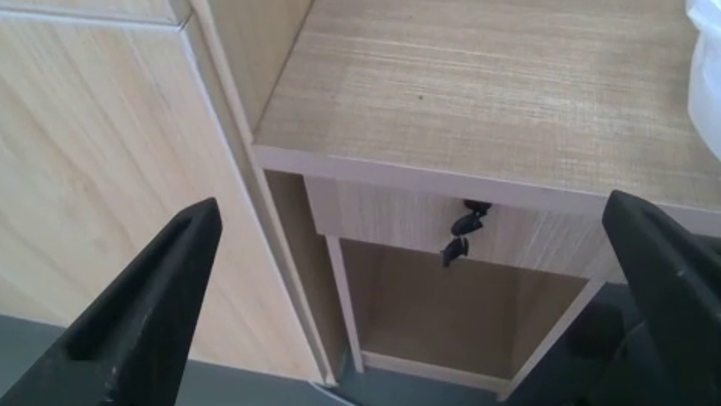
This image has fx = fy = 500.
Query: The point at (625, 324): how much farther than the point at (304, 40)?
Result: 504 mm.
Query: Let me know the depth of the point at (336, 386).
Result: 851 mm.
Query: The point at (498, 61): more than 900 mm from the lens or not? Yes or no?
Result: No.
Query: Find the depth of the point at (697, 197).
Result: 300 mm.
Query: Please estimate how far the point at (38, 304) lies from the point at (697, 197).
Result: 797 mm.
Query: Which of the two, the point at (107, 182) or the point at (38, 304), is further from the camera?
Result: The point at (38, 304).
